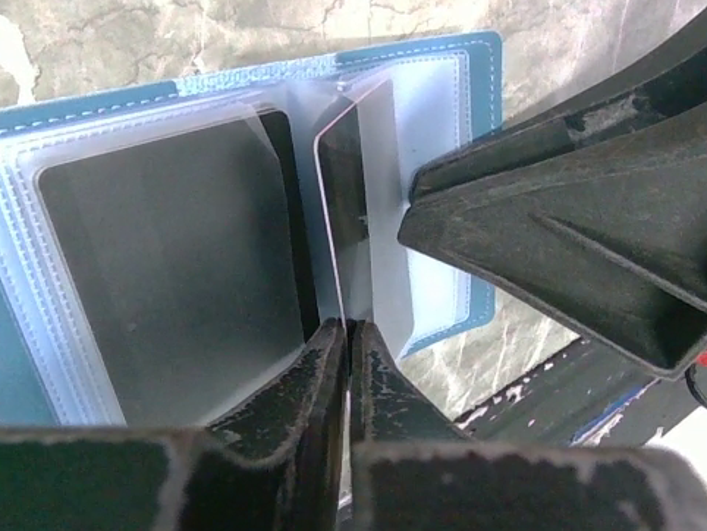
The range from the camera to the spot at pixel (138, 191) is 135 mm.
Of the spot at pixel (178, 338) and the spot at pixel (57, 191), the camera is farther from the spot at pixel (178, 338).
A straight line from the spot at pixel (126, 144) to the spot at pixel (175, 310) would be 44 mm long.
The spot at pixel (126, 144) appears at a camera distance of 131 mm.
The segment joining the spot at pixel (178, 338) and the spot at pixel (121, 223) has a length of 35 mm.
